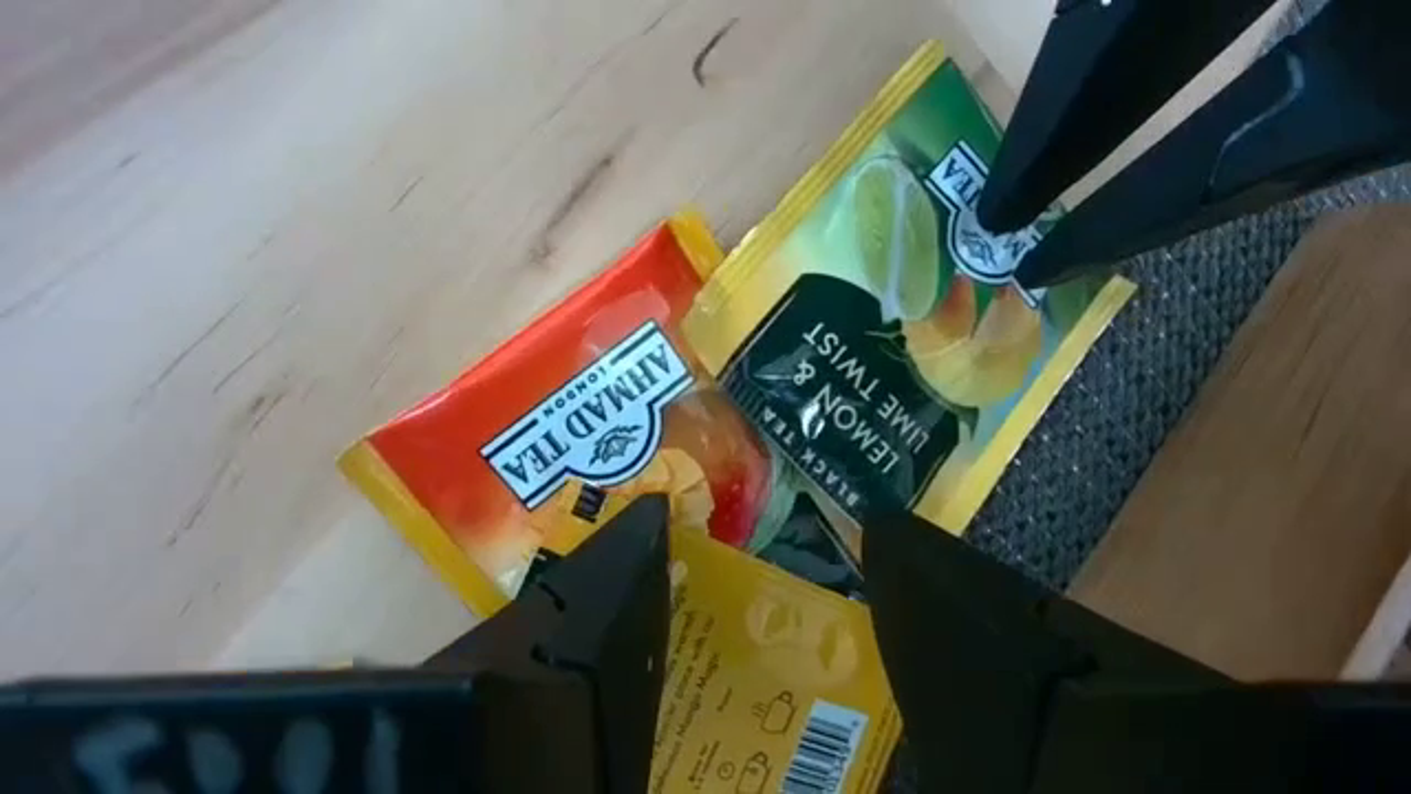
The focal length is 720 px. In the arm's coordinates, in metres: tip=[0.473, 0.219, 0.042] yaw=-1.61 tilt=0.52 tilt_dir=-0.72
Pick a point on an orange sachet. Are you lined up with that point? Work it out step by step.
Orange sachet: at (561, 442)
Where the gripper would land: (763, 524)
Gap right in the image ≈ -0.032 m
Gap up in the image ≈ 0.014 m
Image right, in the arm's axes = (cos(yaw), sin(yaw)) = (cos(-1.61), sin(-1.61)) = (-0.039, -0.999)
Image up, in the arm's axes = (-sin(yaw), cos(yaw)) = (0.999, -0.039)
Move = gap right × image right + gap up × image up = -0.032 × (-0.039, -0.999) + 0.014 × (0.999, -0.039) = (0.015, 0.031) m
Goal = tip + move = (0.473, 0.219) + (0.015, 0.031) = (0.488, 0.250) m
Length of the move = √(0.015² + 0.031²) = 0.034 m
Lined up (within 0.02 m)? 0.034 ≥ 0.02, so no
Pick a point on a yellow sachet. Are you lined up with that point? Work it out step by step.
Yellow sachet: at (759, 660)
Where the gripper would land: (763, 524)
Gap right in the image ≈ 0.000 m
Gap up in the image ≈ -0.021 m
Image right, in the arm's axes = (cos(yaw), sin(yaw)) = (cos(-1.61), sin(-1.61)) = (-0.039, -0.999)
Image up, in the arm's axes = (-sin(yaw), cos(yaw)) = (0.999, -0.039)
Move = gap right × image right + gap up × image up = 0.000 × (-0.039, -0.999) + (-0.021) × (0.999, -0.039) = (-0.021, 0.001) m
Goal = tip + move = (0.473, 0.219) + (-0.021, 0.001) = (0.452, 0.220) m
Length of the move = √((-0.021)² + 0.001²) = 0.021 m
Lined up (within 0.02 m)? 0.021 ≥ 0.02, so no
